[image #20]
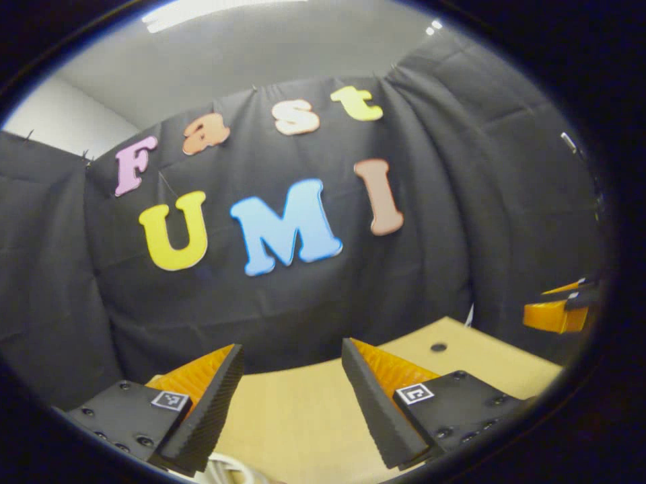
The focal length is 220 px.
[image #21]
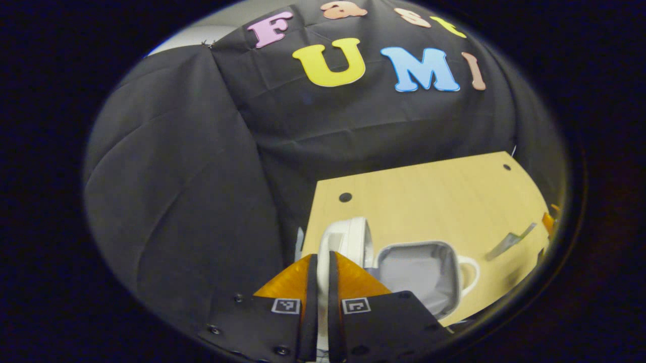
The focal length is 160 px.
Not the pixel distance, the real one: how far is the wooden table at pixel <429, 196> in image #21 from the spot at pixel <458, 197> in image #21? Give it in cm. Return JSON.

{"answer_cm": 16}

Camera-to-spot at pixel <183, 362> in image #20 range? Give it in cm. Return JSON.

{"answer_cm": 74}

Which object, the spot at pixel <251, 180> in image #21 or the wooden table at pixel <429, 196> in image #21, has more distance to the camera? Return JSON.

{"answer": "spot at pixel <251, 180> in image #21"}

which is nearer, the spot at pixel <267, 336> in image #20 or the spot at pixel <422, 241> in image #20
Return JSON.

{"answer": "spot at pixel <267, 336> in image #20"}

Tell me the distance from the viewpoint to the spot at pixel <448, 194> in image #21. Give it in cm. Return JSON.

{"answer_cm": 57}

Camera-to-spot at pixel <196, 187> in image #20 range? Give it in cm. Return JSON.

{"answer_cm": 91}

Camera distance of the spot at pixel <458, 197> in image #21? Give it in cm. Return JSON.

{"answer_cm": 54}

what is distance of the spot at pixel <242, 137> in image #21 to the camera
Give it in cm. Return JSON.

{"answer_cm": 105}

